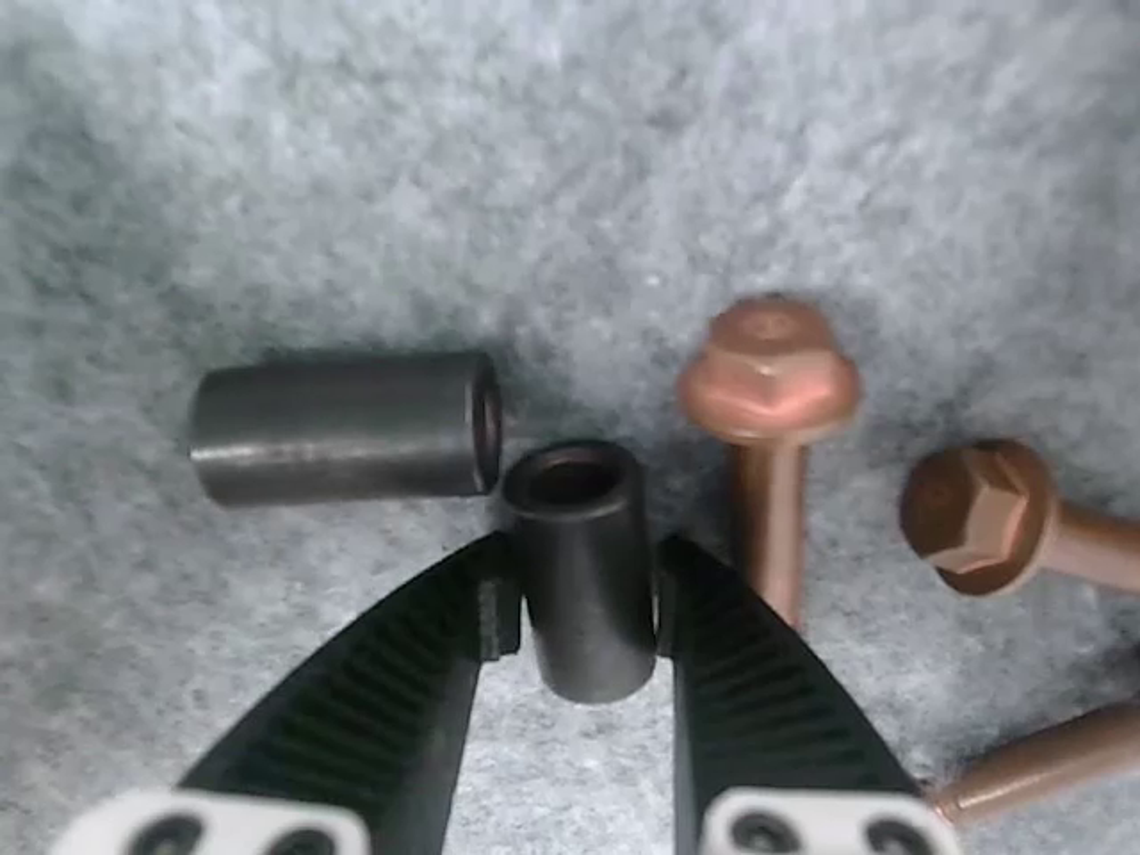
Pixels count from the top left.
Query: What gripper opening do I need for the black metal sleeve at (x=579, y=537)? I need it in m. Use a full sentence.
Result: From the image, the width of the black metal sleeve at (x=579, y=537) is estimated at 0.017 metres.
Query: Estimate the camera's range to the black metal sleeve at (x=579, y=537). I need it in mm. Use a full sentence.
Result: The black metal sleeve at (x=579, y=537) lies at roughly 94 millimetres from the camera.
